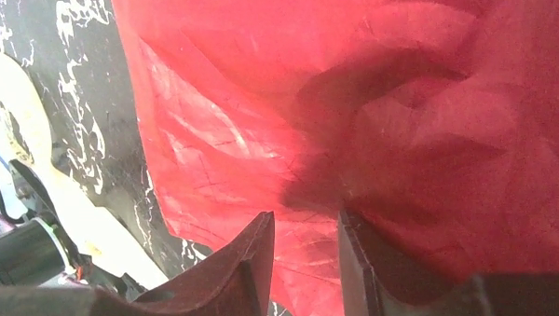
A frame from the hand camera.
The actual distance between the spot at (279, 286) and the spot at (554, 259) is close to 0.117 metres.
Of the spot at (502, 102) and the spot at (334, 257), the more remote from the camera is the spot at (334, 257).
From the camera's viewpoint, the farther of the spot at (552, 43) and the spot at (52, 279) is the spot at (52, 279).
